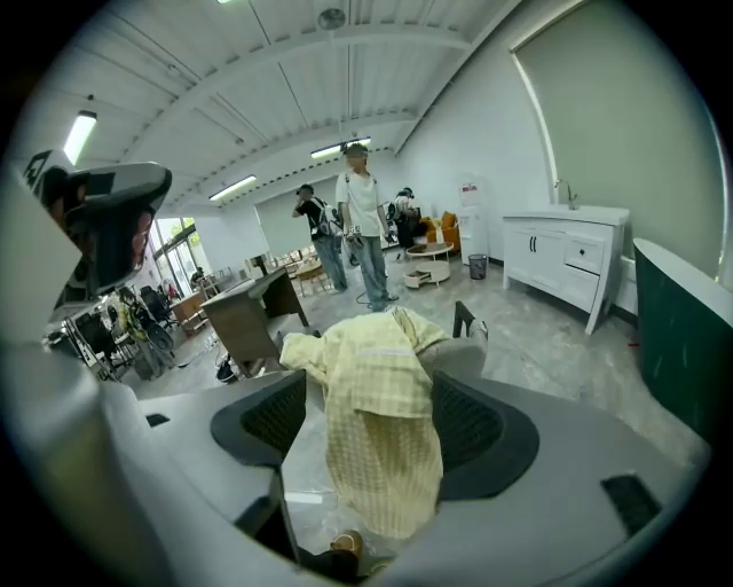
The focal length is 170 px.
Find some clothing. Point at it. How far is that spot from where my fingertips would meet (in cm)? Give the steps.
Where the fingertips would meet: pixel (356, 372), depth ≈ 10.7 cm
Clothing: pixel (326, 248), depth ≈ 238.8 cm
Forward = object depth - fingertip depth = 238.8 - 10.7 = 228.1 cm
Right of the fingertips ≈ -56.9 cm
Down from the fingertips ≈ -65.2 cm
Straight-line distance = sqrt(forward^2 + right^2 + down^2) = sqrt(228.1^2 + (-56.9)^2 + (-65.2)^2) = 244.0 cm
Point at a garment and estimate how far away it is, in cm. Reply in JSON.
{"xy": [370, 256], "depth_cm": 167.4}
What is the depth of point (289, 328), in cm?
198.3
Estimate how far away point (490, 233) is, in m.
2.034
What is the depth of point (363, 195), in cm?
149.5
